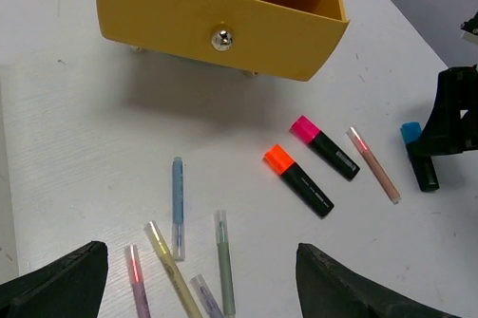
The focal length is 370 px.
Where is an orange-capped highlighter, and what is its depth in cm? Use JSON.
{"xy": [284, 166], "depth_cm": 45.5}
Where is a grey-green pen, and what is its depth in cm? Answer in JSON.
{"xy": [221, 215], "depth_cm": 42.1}
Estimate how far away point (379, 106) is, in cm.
55.7
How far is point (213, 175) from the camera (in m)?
0.443
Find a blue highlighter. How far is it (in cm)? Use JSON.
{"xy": [424, 171], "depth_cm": 50.7}
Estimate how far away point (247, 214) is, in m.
0.435
